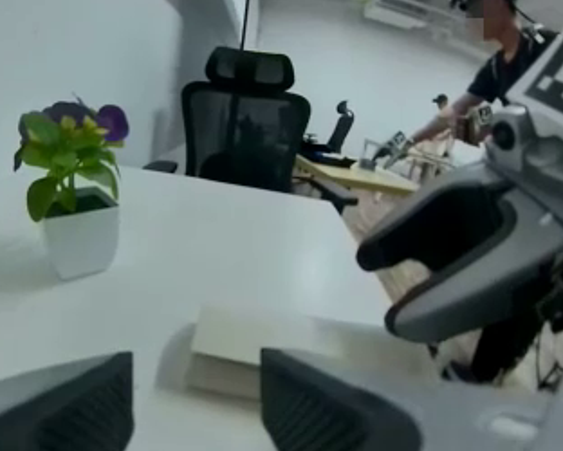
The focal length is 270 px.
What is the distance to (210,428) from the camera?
5.00 inches

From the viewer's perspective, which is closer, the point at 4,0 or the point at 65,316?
the point at 65,316

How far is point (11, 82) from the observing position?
10.49 inches

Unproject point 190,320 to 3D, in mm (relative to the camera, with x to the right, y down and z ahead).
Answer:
(-67, 74, 196)

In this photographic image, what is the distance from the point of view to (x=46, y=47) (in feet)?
1.05

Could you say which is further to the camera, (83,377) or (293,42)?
(293,42)

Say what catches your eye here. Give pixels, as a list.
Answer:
- case (235, 338)

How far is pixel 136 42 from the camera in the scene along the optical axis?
2.121 ft

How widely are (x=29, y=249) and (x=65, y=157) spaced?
0.14 m

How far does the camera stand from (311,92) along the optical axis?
3.86 meters

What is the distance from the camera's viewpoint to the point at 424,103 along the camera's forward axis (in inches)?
162.99

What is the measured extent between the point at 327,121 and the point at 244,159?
3.34m

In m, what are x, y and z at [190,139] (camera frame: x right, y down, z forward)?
(-0.323, -0.323, 0.945)

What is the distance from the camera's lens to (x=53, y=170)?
0.15 m

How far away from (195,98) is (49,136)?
884 mm

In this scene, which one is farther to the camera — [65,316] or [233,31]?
[233,31]

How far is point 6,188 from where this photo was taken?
288mm

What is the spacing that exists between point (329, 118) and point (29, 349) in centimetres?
431.4
